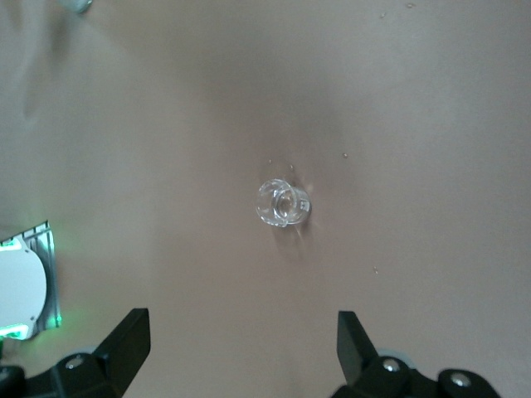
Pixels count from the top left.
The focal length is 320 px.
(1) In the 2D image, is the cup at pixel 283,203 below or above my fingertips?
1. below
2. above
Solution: 2
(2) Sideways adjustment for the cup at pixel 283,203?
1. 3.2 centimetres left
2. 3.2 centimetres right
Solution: 2
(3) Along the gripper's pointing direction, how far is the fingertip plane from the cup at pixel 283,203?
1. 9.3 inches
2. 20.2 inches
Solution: 1
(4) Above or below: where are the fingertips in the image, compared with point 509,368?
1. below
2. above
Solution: 2
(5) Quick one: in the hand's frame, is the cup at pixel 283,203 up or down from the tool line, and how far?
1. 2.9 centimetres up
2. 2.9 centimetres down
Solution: 1
